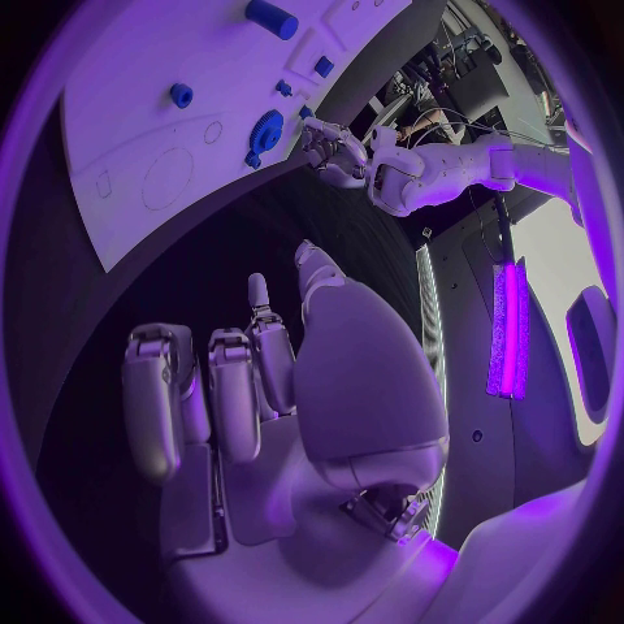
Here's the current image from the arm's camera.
Of the surface at <204, 213> and the surface at <213, 173>, the more remote from the camera is the surface at <204, 213>.
The surface at <451, 280> lies at roughly 165 cm from the camera.
Of the surface at <326, 120> and the surface at <454, 297>, the one with the larger depth is the surface at <454, 297>.
Between the surface at <247, 146> and the surface at <442, 342>, the one that comes first in depth is the surface at <247, 146>.
From the surface at <442, 342> to the surface at <451, 280> it is 75 cm.
